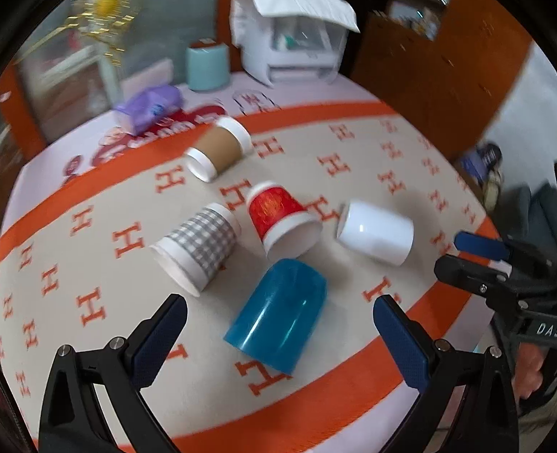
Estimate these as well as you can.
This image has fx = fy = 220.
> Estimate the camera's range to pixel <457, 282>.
Roughly 103 mm from the viewpoint.
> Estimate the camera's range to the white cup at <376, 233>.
Roughly 245 mm from the viewpoint.
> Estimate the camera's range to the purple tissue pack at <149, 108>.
Roughly 348 mm from the viewpoint.
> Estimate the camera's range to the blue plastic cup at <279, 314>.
Roughly 181 mm from the viewpoint.
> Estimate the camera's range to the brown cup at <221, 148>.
Roughly 284 mm from the viewpoint.
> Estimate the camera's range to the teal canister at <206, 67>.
Roughly 406 mm from the viewpoint.
